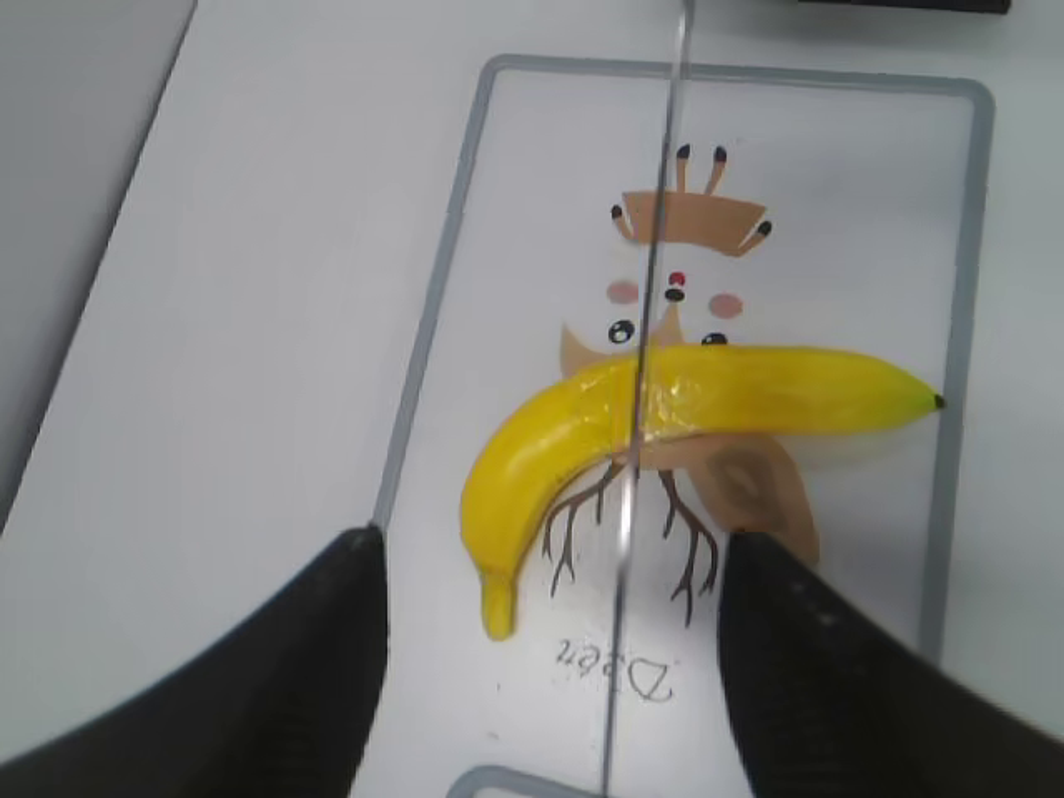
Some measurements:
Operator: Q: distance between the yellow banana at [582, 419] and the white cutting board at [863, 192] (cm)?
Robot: approximately 15.2 cm
